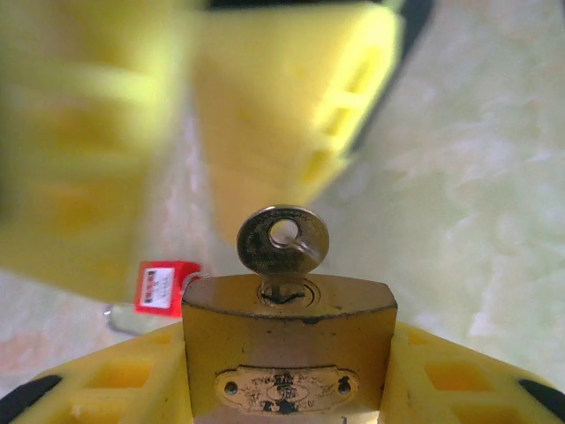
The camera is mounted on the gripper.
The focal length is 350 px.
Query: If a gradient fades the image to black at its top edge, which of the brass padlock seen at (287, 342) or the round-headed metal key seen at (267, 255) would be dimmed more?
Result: the round-headed metal key
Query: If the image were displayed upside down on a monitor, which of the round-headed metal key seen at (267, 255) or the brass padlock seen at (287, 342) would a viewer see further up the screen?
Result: the brass padlock
